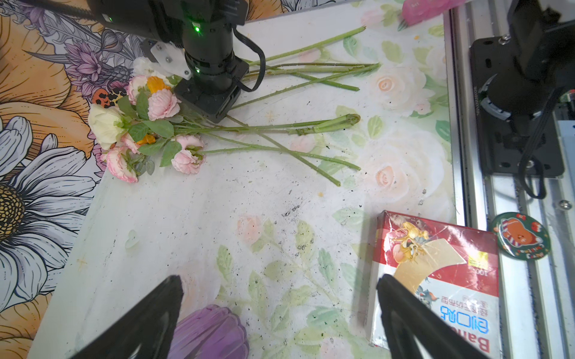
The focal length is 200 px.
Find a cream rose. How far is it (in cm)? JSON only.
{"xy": [102, 117], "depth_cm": 37.7}
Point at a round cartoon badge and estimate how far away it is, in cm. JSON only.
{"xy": [518, 237], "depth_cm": 22.5}
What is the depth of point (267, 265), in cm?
30.7
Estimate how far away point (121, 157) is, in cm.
41.6
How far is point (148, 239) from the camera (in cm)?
39.3
